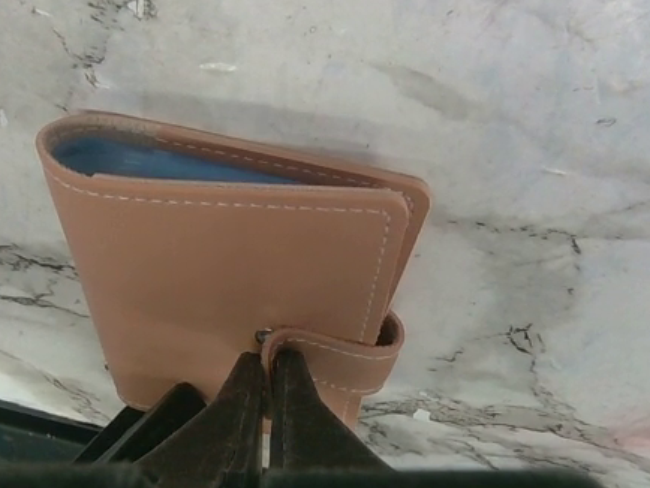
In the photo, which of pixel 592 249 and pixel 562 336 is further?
pixel 562 336

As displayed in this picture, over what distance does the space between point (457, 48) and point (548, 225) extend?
46 mm

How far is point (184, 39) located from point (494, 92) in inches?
2.21

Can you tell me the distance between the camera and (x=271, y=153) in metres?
0.121

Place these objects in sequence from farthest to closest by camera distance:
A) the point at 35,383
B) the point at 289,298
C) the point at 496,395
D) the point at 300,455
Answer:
the point at 35,383, the point at 496,395, the point at 289,298, the point at 300,455

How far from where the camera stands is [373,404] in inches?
7.48

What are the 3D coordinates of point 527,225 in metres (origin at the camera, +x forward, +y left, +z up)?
(0.128, -0.043, 0.004)

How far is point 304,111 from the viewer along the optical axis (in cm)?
11.5

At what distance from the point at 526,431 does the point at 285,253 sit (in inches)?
4.61

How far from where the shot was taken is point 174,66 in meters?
0.111

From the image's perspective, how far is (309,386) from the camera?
0.366 feet

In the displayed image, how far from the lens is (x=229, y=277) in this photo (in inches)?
5.01

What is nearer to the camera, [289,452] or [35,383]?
[289,452]

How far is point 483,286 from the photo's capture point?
14.4 centimetres

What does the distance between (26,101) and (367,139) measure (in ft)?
0.233

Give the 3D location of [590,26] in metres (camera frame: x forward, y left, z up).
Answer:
(0.097, -0.042, 0.034)

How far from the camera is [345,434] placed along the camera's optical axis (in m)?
0.088

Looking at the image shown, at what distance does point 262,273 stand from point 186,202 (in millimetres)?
23

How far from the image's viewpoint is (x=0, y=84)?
4.68 inches

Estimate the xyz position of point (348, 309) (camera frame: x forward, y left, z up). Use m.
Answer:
(0.131, -0.005, -0.015)

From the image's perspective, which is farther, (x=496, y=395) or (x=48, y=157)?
(x=496, y=395)

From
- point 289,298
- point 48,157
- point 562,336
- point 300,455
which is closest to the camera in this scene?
point 300,455

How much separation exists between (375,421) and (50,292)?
11.2 centimetres
